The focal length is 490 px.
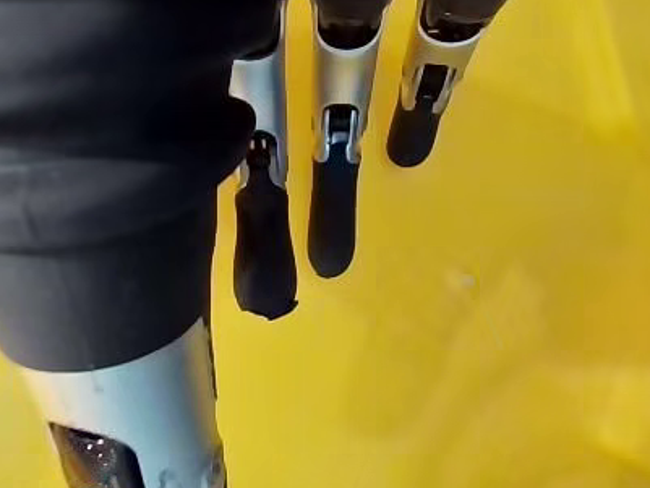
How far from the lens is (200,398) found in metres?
0.068

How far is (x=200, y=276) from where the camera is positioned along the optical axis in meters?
0.061

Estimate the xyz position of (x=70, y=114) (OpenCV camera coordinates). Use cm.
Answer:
(-2.4, -1.2, 4.4)

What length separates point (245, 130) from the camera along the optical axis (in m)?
0.060

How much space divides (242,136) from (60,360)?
0.114ft

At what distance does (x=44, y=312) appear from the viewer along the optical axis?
0.170ft

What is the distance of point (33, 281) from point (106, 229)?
11mm

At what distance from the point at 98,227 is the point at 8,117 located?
13 mm

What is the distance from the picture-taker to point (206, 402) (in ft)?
0.228

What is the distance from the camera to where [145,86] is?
46mm

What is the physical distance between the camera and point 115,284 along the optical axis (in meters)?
0.053

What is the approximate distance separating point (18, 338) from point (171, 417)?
0.072 feet

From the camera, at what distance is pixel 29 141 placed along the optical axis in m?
0.045

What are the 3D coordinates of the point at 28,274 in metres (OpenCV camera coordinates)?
(-0.032, 0.003, 0.050)

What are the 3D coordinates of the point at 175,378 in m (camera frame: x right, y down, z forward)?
(-0.020, 0.018, 0.062)

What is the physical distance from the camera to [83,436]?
60 mm
